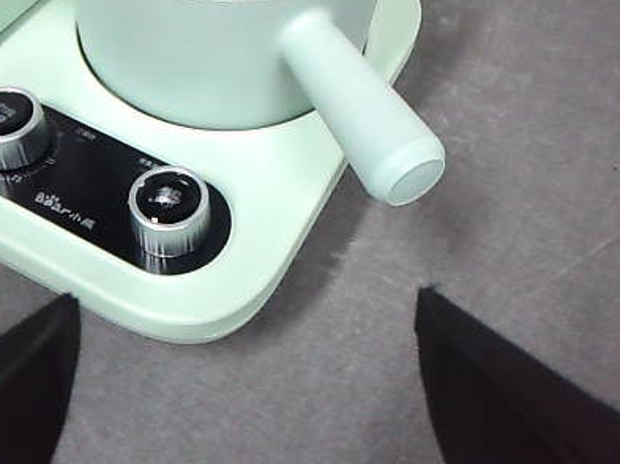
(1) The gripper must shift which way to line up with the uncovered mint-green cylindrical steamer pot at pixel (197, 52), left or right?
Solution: Left.
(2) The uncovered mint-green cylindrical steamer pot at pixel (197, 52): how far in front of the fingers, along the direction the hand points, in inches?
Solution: Approximately 7.4in.
